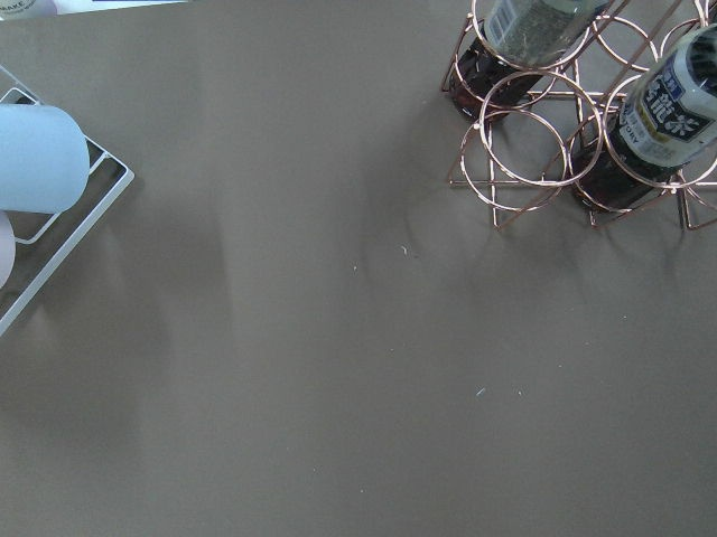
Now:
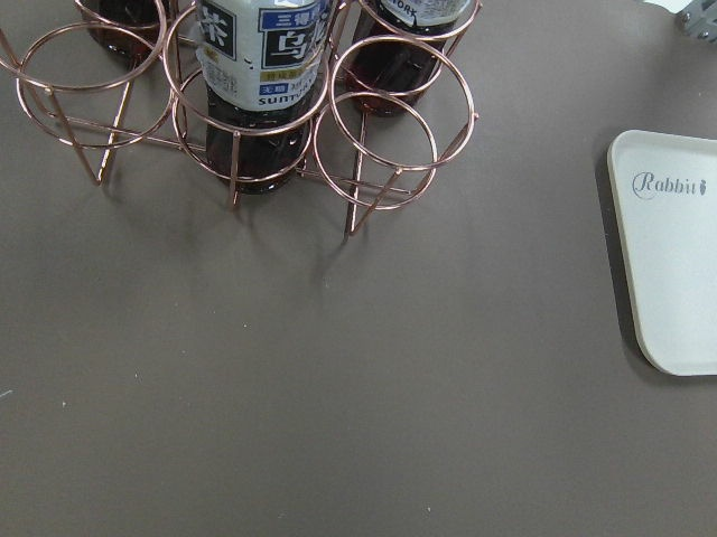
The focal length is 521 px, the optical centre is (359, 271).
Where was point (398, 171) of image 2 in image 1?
out of view
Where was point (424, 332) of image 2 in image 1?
out of view
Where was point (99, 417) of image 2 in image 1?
[544, 399]
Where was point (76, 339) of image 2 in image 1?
[513, 346]
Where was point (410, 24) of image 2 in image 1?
out of view
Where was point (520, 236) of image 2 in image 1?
out of view
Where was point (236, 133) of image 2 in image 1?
[673, 189]
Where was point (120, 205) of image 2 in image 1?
[513, 240]
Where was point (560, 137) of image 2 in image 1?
out of view
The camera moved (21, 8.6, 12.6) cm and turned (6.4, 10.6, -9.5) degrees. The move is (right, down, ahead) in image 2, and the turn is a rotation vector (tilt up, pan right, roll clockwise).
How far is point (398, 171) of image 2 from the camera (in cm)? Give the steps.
Match in image 1: out of view, so can't triangulate
Estimated depth ≈ 28.4 cm
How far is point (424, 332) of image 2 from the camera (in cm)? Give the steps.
Match in image 1: out of view, so can't triangulate
Estimated depth ≈ 38.7 cm
